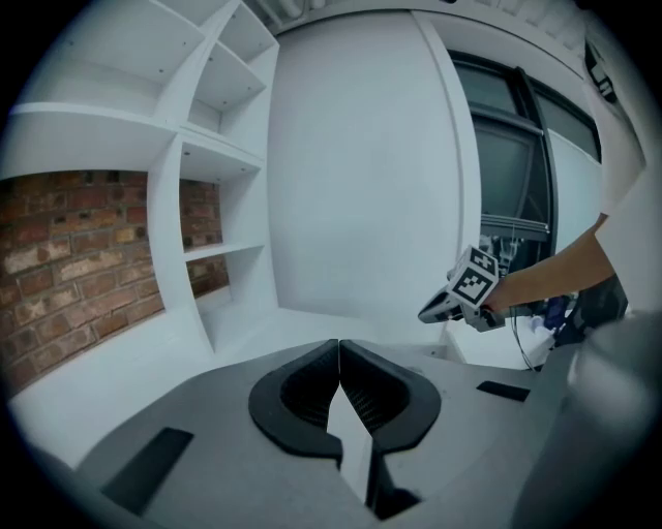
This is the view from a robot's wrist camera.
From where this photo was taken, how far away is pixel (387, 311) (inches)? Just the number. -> 30.8
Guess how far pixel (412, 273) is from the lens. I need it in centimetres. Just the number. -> 70.5
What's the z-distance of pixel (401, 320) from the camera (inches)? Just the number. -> 30.5
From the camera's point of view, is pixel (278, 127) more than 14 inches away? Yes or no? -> Yes.
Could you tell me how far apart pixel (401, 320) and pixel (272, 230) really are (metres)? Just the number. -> 0.871
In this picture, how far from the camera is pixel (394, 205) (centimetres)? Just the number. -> 65.2
